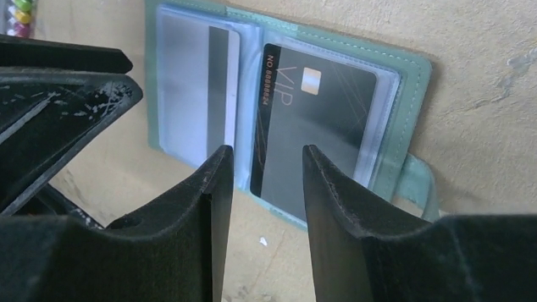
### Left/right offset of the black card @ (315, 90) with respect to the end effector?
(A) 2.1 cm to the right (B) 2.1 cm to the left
(A)

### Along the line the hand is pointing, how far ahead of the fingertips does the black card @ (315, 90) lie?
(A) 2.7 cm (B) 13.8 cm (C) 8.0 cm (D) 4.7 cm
(A)

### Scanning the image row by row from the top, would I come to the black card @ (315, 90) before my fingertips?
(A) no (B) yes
(B)

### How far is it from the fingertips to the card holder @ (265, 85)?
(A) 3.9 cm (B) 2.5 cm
(A)

